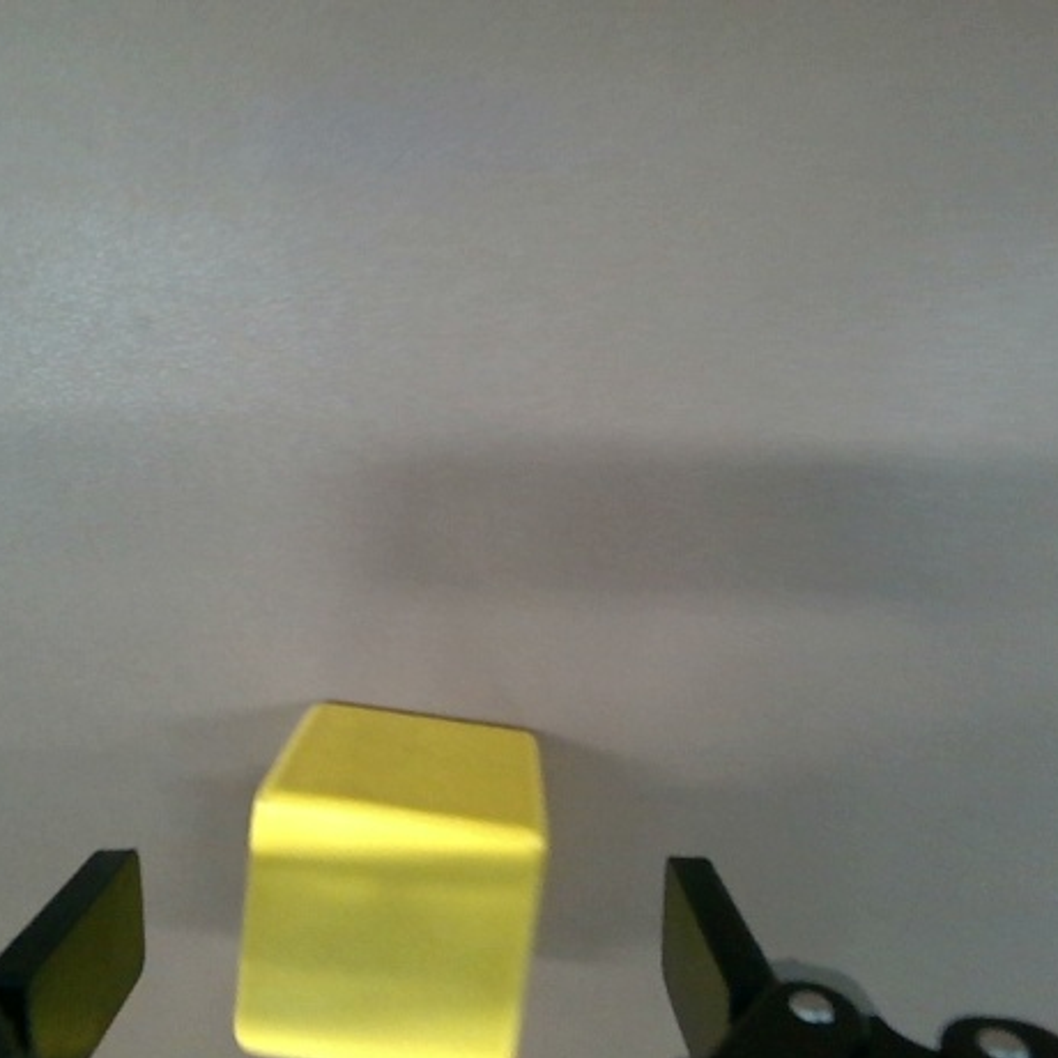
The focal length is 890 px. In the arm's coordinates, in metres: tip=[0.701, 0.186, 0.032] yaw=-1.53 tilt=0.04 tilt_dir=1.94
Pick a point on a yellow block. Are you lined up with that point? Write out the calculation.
Yellow block: at (399, 928)
Where the gripper would land: (411, 879)
Error right in the picture ≈ -0.001 m
Error up in the picture ≈ -0.001 m
Picture right, in the arm's axes = (cos(yaw), sin(yaw)) = (cos(-1.53), sin(-1.53)) = (0.041, -0.999)
Picture up, in the arm's axes = (-sin(yaw), cos(yaw)) = (0.999, 0.041)
Move = error right * picture right + error up * picture up = -0.001 * (0.041, -0.999) + (-0.001) * (0.999, 0.041) = (-0.001, 0.001) m
Target = tip + move = (0.701, 0.186) + (-0.001, 0.001) = (0.700, 0.187) m
Length of the move = sqrt((-0.001)^2 + 0.001^2) = 0.001 m
Lined up (within 0.02 m)? 0.001 < 0.02, so yes
